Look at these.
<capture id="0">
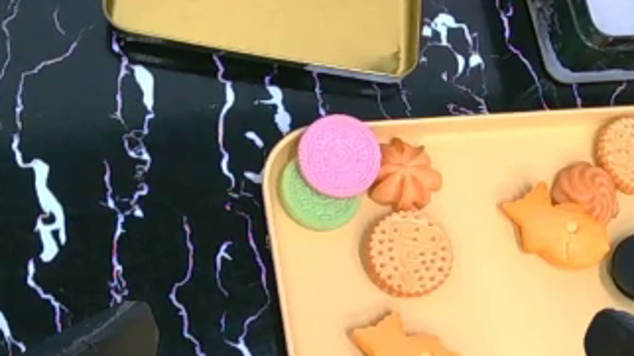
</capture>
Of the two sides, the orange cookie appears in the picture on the right.
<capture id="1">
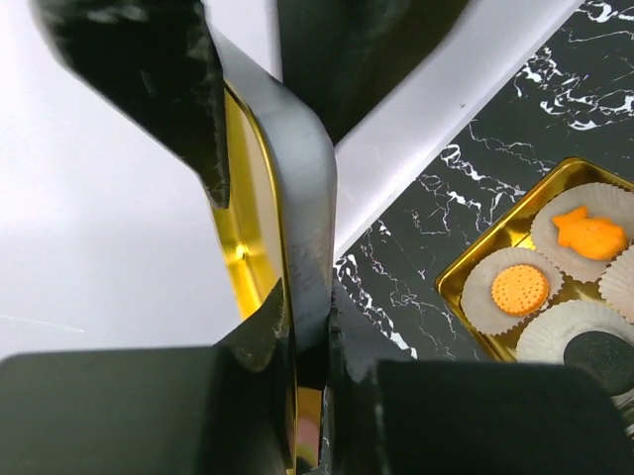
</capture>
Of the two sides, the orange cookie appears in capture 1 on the right.
